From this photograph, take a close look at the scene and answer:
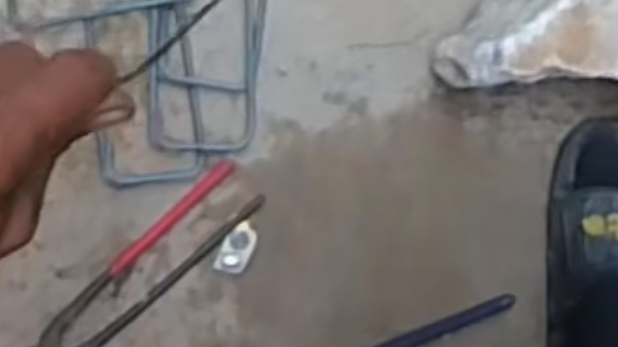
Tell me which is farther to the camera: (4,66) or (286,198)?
(286,198)

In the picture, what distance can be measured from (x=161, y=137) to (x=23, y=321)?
0.17 metres

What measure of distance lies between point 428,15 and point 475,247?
0.581 feet

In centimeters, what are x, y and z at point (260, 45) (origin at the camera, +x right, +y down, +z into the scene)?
(-3.6, -9.5, 80.0)

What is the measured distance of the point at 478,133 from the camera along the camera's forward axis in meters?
0.80

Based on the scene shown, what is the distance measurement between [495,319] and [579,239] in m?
0.08

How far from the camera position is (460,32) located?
0.79 m

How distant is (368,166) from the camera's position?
0.79 metres

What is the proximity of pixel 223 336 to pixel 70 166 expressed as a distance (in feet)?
0.55

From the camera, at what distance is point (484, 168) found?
2.592 feet

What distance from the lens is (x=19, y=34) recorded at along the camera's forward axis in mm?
789

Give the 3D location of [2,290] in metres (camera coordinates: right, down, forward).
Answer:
(-0.219, 0.083, 0.747)

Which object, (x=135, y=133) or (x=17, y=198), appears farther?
(x=135, y=133)

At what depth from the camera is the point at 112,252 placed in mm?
759

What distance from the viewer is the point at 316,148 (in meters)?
0.79

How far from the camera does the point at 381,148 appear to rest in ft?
2.60

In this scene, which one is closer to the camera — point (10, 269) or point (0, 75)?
point (0, 75)

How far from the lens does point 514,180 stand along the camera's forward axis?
2.582 feet

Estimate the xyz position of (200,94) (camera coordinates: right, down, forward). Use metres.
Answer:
(-0.081, -0.059, 0.793)

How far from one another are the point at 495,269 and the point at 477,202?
1.97 inches

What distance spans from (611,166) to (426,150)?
0.13 m
